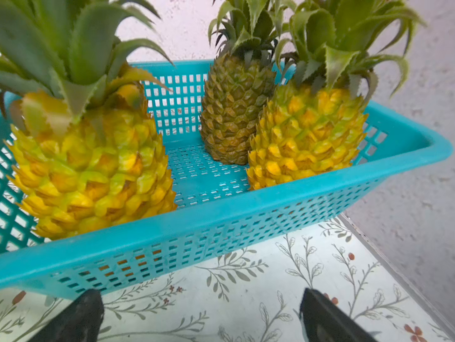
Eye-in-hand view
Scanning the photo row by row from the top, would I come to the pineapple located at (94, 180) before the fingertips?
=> yes
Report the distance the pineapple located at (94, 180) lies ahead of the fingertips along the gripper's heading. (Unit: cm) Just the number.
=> 3.5
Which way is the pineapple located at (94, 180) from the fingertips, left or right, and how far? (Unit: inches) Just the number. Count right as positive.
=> -2.3
